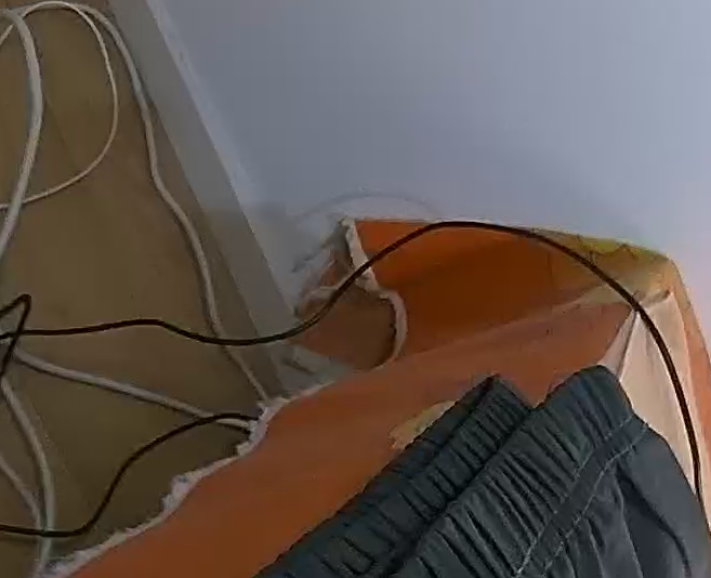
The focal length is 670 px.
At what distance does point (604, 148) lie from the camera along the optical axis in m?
0.37

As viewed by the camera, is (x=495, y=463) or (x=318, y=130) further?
(x=318, y=130)

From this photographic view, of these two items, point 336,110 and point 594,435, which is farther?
point 336,110

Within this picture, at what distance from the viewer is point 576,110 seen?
1.211ft

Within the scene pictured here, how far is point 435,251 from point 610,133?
0.448 feet

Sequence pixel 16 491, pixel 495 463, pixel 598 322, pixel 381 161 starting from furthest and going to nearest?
1. pixel 381 161
2. pixel 16 491
3. pixel 598 322
4. pixel 495 463

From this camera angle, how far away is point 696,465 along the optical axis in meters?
0.25

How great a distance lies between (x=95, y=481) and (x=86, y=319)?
0.371 ft

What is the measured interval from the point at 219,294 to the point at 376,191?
15.8 cm

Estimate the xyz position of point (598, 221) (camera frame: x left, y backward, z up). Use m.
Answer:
(-0.143, -0.382, 0.045)

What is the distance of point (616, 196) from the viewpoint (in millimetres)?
371

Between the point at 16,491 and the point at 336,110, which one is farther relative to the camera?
the point at 336,110

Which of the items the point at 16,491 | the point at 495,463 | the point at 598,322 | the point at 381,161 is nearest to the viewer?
the point at 495,463

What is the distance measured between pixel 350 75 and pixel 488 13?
0.361 feet

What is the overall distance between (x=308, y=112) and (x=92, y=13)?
227 millimetres

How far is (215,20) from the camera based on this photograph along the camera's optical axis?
1.634 ft

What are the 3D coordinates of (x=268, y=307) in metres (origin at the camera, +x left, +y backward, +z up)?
(0.071, -0.547, -0.015)

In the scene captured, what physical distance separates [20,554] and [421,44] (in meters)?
0.41

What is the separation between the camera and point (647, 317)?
0.26 m

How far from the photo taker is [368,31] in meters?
0.43

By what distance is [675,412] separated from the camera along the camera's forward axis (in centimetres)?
25.5

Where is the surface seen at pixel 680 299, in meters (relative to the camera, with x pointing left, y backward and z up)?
(-0.178, -0.341, 0.001)

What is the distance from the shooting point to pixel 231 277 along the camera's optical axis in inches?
21.58
